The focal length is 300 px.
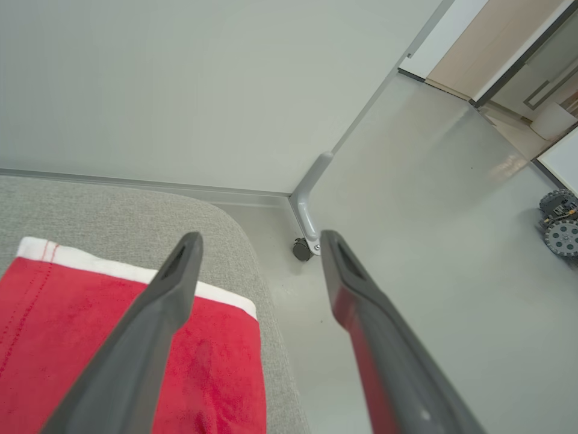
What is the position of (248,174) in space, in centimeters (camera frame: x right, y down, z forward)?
(-10.3, -10.7, 74.7)

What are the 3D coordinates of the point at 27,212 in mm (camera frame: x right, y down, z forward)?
(-202, -3, 204)

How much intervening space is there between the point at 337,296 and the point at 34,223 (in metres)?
0.235

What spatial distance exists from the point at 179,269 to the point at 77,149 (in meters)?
0.587

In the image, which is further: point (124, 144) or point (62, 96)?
point (124, 144)

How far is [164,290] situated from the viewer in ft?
0.259

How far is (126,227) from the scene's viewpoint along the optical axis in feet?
0.796

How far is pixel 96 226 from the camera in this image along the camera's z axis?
22.7cm

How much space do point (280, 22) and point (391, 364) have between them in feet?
1.706

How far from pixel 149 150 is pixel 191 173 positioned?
4.44 inches

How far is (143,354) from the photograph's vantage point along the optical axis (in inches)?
2.50

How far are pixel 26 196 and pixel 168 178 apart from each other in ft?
1.403

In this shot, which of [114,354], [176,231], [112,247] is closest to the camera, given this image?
[114,354]

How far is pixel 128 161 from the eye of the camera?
57.9cm

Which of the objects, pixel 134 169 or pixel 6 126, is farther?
pixel 134 169

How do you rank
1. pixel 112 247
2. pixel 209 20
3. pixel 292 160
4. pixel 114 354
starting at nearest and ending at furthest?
1. pixel 114 354
2. pixel 112 247
3. pixel 209 20
4. pixel 292 160

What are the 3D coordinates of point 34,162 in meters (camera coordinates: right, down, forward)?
(-0.467, -0.101, 0.486)

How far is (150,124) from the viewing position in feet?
1.738

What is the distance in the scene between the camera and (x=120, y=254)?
0.731 feet

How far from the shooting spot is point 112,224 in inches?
9.35

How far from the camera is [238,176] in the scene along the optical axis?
0.741 m

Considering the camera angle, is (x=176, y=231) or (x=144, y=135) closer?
(x=176, y=231)

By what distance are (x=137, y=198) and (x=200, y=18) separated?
301 mm
